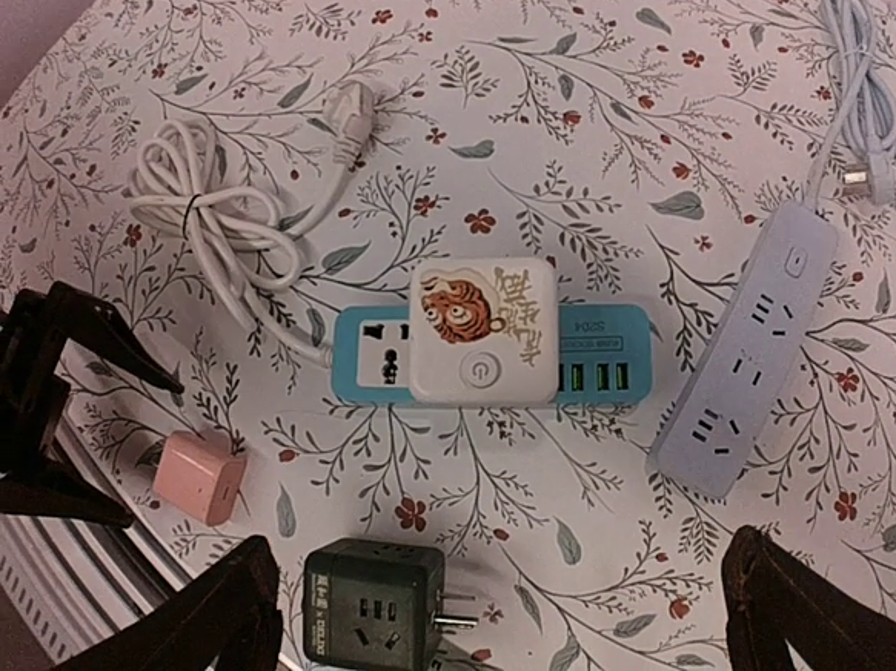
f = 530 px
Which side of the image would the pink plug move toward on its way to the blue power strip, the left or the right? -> right
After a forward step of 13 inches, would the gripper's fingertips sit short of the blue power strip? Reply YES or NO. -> NO
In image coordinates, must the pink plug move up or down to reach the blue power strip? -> up
